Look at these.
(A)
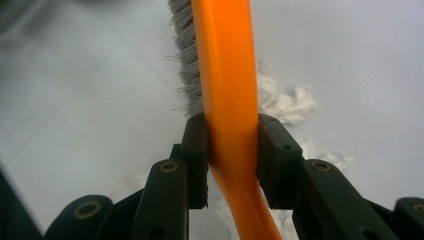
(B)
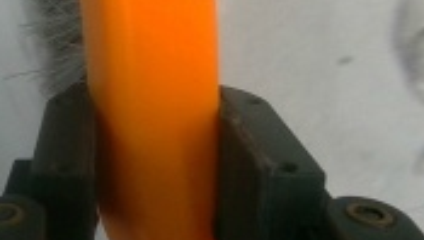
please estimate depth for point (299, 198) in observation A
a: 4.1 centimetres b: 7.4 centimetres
b
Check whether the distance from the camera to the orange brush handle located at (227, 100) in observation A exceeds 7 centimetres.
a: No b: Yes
b
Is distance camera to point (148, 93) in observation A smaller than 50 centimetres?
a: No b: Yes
b
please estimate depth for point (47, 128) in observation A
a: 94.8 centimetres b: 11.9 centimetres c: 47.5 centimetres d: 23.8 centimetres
d
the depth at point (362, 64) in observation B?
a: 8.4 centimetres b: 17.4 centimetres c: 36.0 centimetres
b
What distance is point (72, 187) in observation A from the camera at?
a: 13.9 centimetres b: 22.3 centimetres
b
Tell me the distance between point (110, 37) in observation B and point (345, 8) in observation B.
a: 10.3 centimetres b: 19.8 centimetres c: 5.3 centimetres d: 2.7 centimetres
a
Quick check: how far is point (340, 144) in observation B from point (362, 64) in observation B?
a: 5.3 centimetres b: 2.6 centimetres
b
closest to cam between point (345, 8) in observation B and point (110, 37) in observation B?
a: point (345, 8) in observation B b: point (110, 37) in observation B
b
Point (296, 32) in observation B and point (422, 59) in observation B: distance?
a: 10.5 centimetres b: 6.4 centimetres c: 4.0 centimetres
c
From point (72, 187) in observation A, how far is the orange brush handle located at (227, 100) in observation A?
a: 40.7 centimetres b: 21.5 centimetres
b
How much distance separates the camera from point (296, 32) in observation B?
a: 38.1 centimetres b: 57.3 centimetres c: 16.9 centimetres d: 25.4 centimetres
c
